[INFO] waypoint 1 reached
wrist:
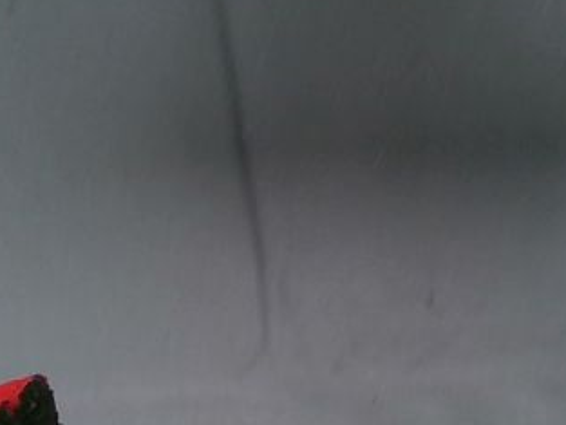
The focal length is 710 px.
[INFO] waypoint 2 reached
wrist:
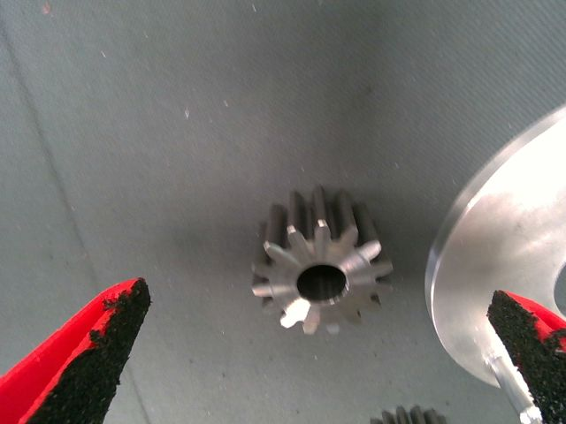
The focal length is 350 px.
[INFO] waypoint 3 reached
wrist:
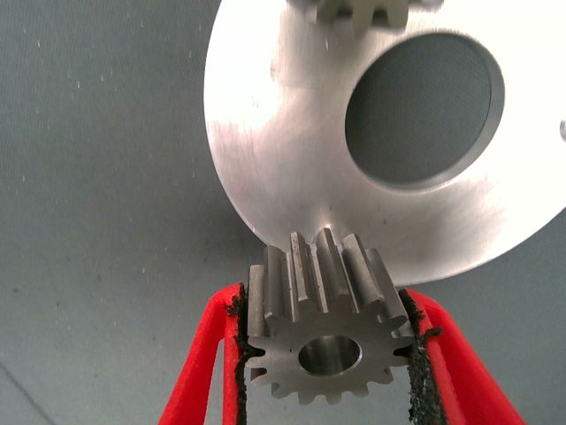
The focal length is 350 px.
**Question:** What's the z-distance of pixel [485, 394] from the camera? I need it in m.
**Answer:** 0.065 meters.

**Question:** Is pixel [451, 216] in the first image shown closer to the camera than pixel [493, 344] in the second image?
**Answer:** Nope.

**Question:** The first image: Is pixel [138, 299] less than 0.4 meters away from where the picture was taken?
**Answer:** Yep.

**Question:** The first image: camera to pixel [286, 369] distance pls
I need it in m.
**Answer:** 0.217 meters.

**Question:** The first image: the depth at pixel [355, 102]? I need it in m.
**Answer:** 0.164 meters.

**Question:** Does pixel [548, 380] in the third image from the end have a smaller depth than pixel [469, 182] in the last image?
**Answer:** Nope.

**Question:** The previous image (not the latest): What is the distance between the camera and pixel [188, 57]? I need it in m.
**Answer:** 0.095 meters.

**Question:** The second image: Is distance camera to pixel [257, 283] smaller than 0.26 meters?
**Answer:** Yep.

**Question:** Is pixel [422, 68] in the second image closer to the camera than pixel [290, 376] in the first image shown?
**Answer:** Yep.

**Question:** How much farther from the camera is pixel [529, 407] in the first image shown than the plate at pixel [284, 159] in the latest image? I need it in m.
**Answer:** 0.110 meters.

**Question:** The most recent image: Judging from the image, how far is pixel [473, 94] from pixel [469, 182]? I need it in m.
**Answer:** 0.030 meters.

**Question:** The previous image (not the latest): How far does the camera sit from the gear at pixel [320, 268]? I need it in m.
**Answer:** 0.108 meters.

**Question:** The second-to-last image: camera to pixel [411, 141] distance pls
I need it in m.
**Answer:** 0.105 meters.

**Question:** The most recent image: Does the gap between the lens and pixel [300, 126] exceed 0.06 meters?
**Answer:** Yep.

